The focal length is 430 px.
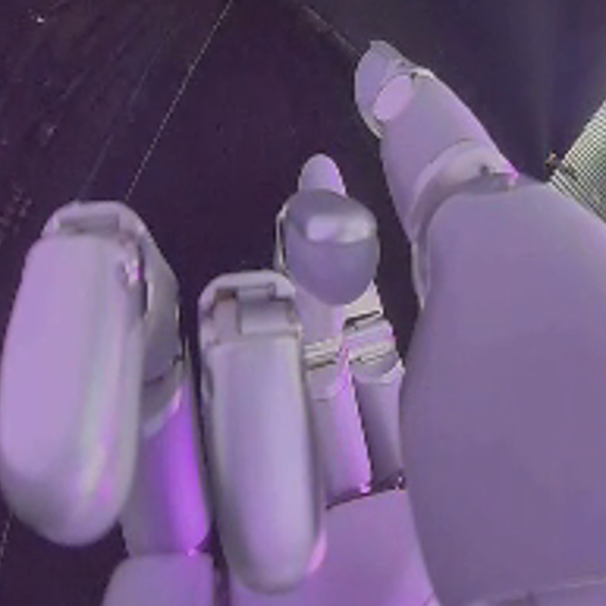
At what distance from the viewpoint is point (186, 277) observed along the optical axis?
796mm

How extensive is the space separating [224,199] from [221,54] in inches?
9.25

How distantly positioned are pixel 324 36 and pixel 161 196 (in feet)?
1.473

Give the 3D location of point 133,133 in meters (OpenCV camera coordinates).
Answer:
(-0.333, -0.240, 0.771)

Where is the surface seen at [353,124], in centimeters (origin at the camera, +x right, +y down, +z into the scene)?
(10.1, -31.3, 89.4)

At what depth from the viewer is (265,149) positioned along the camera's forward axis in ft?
2.769

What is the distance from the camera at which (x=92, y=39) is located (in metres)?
0.718

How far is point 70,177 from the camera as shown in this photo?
734mm

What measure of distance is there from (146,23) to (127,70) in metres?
0.083

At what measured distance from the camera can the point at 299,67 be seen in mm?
861

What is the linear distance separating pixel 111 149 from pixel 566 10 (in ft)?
3.615

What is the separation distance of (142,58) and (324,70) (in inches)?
15.18

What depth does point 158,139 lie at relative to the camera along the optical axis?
784 millimetres

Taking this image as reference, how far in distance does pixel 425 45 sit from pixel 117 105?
716mm

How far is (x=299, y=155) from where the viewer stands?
854 millimetres

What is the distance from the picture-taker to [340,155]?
0.879m

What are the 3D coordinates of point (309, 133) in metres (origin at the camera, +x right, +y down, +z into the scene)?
(0.005, -0.283, 0.873)

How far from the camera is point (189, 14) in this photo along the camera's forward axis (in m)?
0.780
